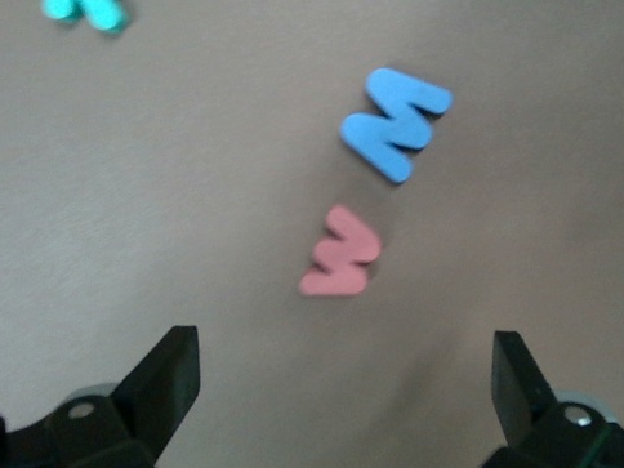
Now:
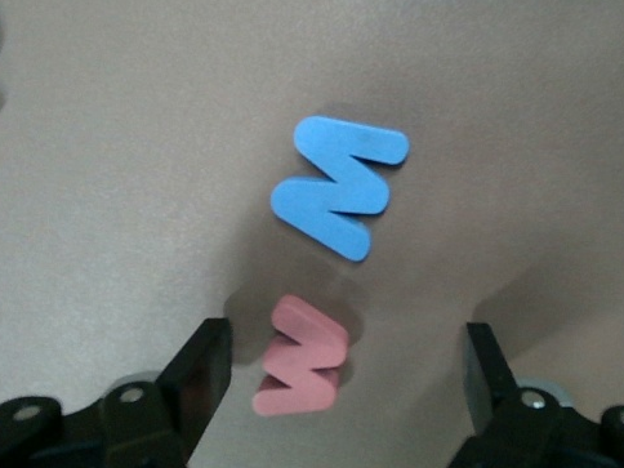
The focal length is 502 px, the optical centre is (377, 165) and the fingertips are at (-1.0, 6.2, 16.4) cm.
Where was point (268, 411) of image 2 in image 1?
[310, 291]
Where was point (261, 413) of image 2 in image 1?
[303, 292]
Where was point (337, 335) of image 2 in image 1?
[374, 239]
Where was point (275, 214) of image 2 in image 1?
[341, 139]
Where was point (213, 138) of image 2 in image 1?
[301, 74]
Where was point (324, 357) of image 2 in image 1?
[361, 254]
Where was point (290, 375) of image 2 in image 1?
[333, 265]
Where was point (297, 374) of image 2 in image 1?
[338, 264]
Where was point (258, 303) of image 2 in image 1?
[316, 207]
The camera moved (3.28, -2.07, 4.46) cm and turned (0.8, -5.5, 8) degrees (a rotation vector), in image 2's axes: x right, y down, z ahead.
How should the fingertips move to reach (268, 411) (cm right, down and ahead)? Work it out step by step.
Same point in image 1: (310, 291)
Lens distortion: small
Corrected for the turn = (310, 291) rotated by (-0.8, 5.5, -8) degrees = (377, 302)
Shift in x = 377 - 268 = 109 px
Pixels from centre = 377 - 377 = 0 px
Depth = (focal length × move right - pixels from centre × move ahead) / shift = (502 × 3.28 - 0 × 4.46) / 109 = (1646.56 - 0) / 109 = 1646.56 / 109 = 15.1 cm
Right of the camera = (x - centre x) × depth / focal length = (268 - 377) × 15.1 / 502 = -3.3 cm
Down from the camera = (y - centre y) × depth / focal length = (411 - 165) × 15.1 / 502 = 7.4 cm
Offset = (right, down, depth) - fingertips = (-3.3, 7.4, 15.1) - (-1.0, 6.2, 16.4) = (-2.3, 1.2, -1.3) cm
Between the fingers? maybe
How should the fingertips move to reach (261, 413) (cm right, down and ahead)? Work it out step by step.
Same point in image 1: (303, 292)
Lens distortion: small
Corrected for the turn = (303, 292) rotated by (-0.8, 5.5, -8) degrees = (370, 304)
Shift in x = 370 - 261 = 109 px
Pixels from centre = 370 - 377 = -7 px
Depth = (focal length × move right - pixels from centre × move ahead) / shift = (502 × 3.28 - (-7) × 4.46) / 109 = (1646.56 - (-31.22)) / 109 = 1677.78 / 109 = 15.4 cm
Right of the camera = (x - centre x) × depth / focal length = (261 - 377) × 15.4 / 502 = -3.6 cm
Down from the camera = (y - centre y) × depth / focal length = (413 - 165) × 15.4 / 502 = 7.6 cm
Offset = (right, down, depth) - fingertips = (-3.6, 7.6, 15.4) - (-1.0, 6.2, 16.4) = (-2.6, 1.4, -1.0) cm
Between the fingers? maybe
